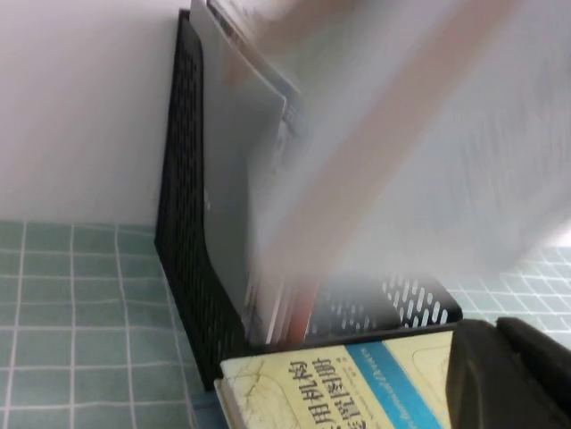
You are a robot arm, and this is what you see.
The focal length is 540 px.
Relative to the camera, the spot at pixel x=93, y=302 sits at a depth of 0.550m.
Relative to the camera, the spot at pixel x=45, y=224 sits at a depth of 0.620m.
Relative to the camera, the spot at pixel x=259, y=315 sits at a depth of 0.440m.
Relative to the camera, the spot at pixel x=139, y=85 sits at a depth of 0.566m.
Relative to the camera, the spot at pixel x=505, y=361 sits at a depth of 0.093m.
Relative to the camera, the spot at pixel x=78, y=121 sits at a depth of 0.568m.
